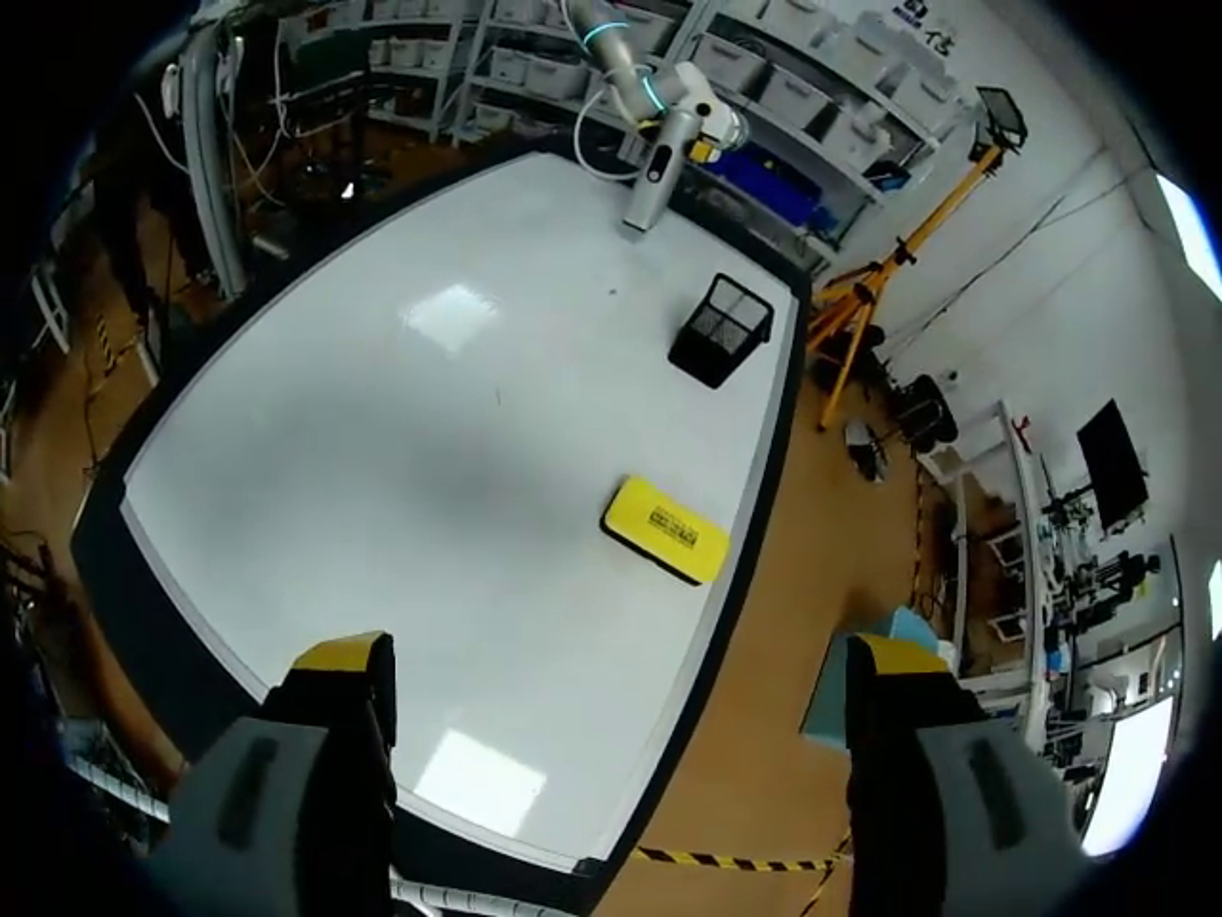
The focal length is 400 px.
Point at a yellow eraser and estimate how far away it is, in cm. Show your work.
Location: (642, 516)
Opposite edges: (612, 498), (721, 566)
Size in pixels = √((721 - 612)² + (566 - 498)²) = 128 px
Actual size ≈ 11.1 cm
Distance from the camera = focal length × actual size / size in pixels = 400 × 11.1 / 128 = 34.7 cm
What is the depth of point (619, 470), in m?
0.370
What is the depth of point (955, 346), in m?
1.871
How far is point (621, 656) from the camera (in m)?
0.299
